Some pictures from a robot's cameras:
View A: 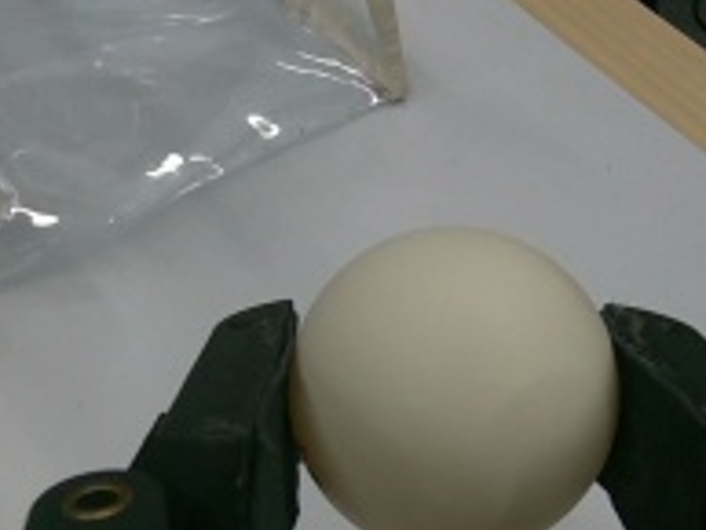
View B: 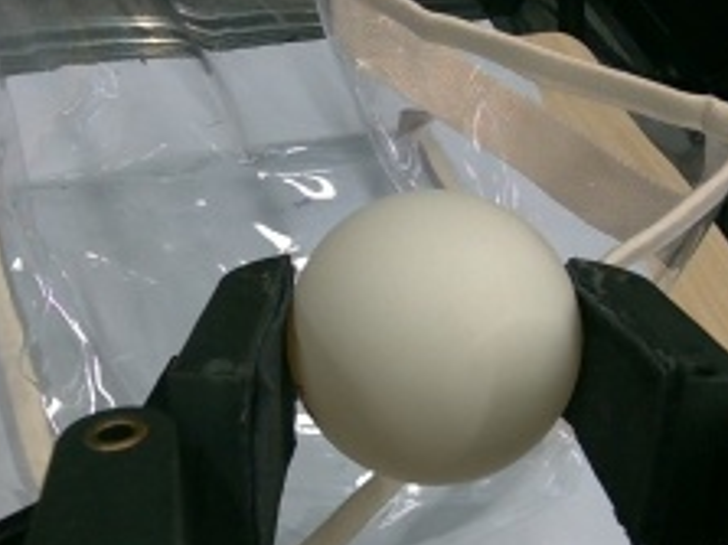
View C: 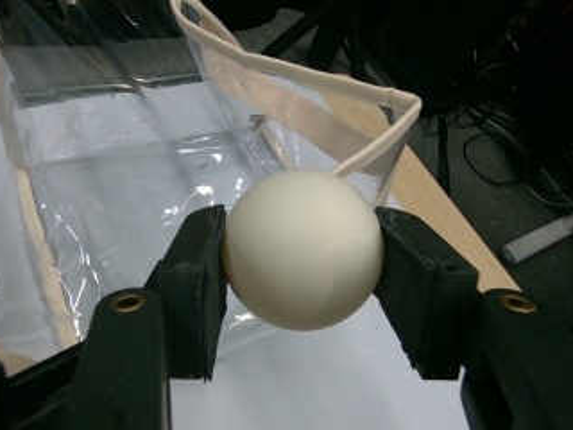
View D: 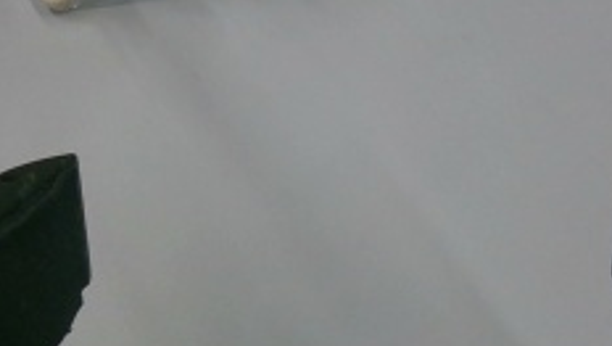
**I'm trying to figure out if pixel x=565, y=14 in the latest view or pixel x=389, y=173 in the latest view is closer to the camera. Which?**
Pixel x=389, y=173 in the latest view.

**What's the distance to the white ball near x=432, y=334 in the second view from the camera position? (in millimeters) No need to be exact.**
81 millimetres.

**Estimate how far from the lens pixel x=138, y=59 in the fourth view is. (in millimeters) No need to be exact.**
284 millimetres.

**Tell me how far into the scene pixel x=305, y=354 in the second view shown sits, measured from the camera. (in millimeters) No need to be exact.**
89 millimetres.

